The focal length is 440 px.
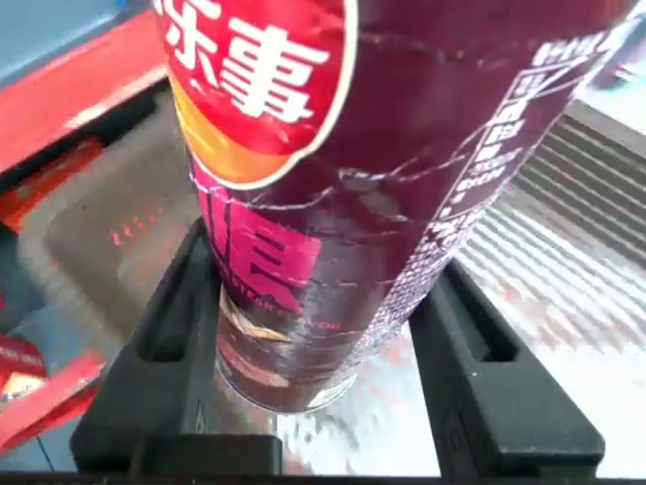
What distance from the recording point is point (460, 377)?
0.08 metres

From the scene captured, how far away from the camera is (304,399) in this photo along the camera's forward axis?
0.13 m

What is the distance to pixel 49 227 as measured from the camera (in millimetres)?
264

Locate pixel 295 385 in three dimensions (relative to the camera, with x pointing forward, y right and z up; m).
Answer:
(0.118, -0.008, -0.039)

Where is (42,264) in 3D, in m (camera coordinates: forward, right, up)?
(0.262, -0.178, -0.014)

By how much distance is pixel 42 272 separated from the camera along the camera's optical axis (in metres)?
0.26

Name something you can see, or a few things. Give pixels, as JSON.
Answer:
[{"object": "chip can", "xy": [377, 201]}]

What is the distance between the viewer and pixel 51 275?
0.860ft

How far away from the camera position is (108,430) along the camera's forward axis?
0.06 m

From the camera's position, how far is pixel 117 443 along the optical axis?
6.3cm

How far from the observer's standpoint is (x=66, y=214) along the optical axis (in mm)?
271
